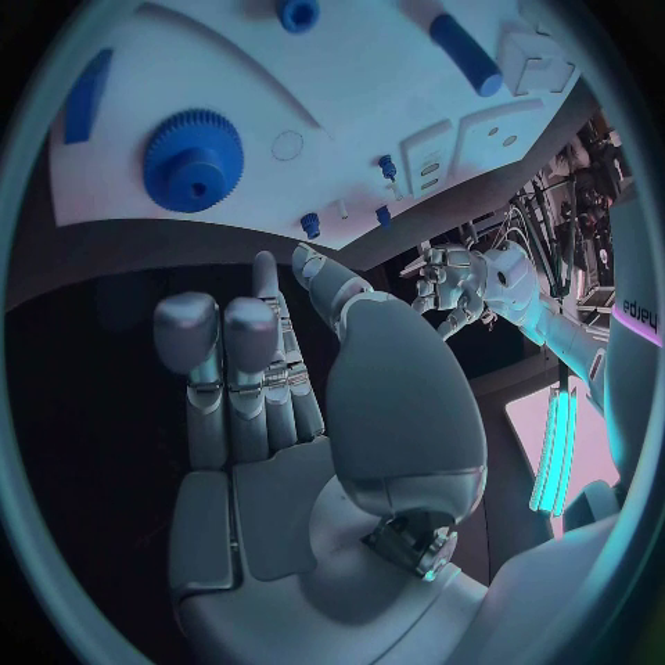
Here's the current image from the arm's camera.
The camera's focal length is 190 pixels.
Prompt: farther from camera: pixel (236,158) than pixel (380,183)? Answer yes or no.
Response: no

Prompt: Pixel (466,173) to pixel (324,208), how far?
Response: 21.9 cm

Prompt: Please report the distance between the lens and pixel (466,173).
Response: 19.1 cm

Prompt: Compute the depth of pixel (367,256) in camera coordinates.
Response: 53.1 cm

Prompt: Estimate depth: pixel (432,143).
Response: 12.3 cm

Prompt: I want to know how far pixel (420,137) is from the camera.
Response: 12.0 cm

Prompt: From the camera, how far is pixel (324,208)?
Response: 20.2 cm

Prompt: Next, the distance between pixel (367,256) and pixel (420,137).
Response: 41.6 cm

